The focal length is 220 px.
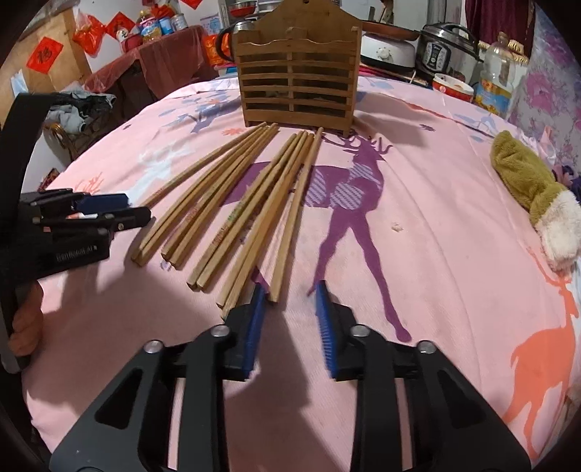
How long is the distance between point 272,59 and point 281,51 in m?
0.016

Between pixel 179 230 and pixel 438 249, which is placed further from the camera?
pixel 179 230

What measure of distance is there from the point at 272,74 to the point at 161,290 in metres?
0.248

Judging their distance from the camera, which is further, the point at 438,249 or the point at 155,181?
the point at 155,181

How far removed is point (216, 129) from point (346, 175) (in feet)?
0.642

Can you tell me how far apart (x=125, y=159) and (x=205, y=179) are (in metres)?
0.184

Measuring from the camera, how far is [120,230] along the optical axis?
13.7 centimetres

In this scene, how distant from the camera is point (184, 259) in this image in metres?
0.143

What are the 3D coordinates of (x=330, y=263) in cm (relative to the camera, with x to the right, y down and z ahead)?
(2.4, 1.9, 13.7)

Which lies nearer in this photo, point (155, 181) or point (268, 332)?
point (268, 332)

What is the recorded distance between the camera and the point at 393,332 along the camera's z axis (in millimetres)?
105

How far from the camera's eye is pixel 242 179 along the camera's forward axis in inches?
7.69

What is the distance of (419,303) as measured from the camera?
113mm

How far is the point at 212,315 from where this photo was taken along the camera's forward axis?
0.118 metres

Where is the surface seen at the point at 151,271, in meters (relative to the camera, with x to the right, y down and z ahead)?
(-0.101, 0.028, 0.137)

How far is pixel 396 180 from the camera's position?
179 mm

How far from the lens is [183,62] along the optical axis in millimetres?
1301

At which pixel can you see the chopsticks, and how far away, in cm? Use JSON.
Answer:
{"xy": [254, 203], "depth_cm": 17.0}

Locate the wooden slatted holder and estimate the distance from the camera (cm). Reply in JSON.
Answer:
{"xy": [296, 83], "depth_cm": 21.8}
